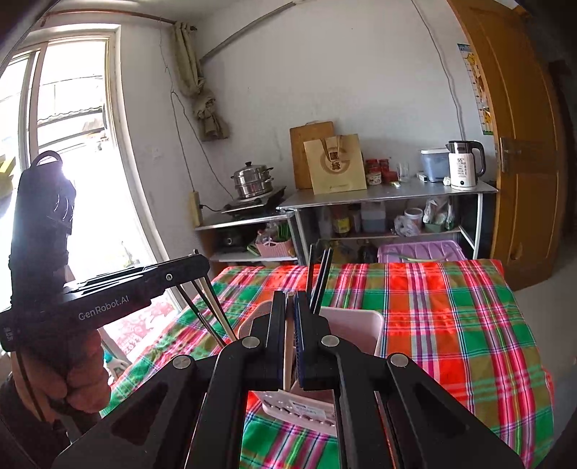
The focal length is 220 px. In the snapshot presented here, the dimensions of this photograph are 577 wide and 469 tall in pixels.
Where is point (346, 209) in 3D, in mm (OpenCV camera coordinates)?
(385, -212, 1402)

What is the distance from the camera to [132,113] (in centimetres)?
93.9

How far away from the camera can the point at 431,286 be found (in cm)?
38.6

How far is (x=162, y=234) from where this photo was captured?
48.34 inches

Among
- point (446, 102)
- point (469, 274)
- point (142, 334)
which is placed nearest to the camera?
point (469, 274)

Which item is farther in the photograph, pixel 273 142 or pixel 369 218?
pixel 273 142

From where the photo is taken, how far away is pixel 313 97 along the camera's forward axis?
126.3 centimetres

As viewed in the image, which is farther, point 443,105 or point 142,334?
point 142,334

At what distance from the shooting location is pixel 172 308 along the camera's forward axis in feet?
5.67

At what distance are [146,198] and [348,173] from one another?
1189 mm

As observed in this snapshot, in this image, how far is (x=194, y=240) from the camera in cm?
143.9

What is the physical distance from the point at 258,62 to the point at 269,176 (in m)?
0.92

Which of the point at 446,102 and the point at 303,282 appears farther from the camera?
the point at 446,102

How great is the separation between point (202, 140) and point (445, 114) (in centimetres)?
173.9

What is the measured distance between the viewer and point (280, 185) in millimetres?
1613

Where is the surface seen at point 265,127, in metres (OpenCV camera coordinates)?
(-0.157, -0.838, 1.466)

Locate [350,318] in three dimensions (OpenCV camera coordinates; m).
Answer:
(0.068, 0.080, 0.219)

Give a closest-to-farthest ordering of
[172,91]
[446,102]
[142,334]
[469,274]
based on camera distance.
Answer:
[469,274] → [446,102] → [172,91] → [142,334]

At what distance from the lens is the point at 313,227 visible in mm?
1428

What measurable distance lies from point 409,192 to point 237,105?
1.36 meters

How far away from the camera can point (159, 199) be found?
119.7 centimetres

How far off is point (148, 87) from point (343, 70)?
4.248ft

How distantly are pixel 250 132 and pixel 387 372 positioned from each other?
67.78 inches
